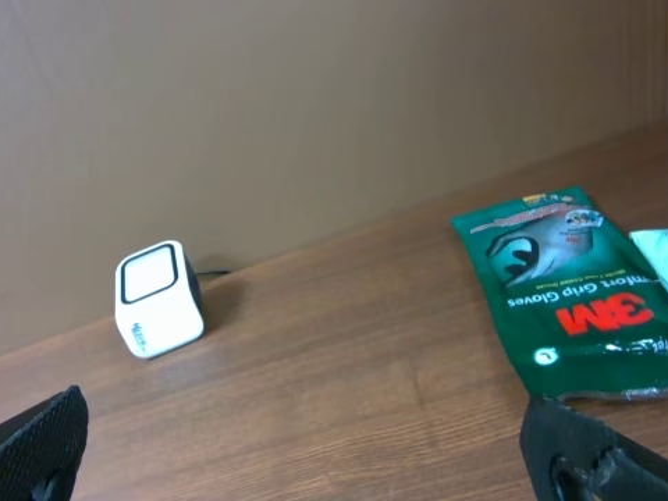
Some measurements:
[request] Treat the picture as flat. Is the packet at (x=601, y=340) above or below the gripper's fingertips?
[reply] above
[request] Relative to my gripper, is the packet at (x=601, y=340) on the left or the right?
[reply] right
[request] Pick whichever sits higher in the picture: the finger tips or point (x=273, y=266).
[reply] point (x=273, y=266)
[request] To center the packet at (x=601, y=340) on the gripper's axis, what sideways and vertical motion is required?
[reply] 20.2 cm to the right, 11.3 cm down
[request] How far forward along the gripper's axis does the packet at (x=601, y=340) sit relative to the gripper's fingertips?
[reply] 18.3 cm
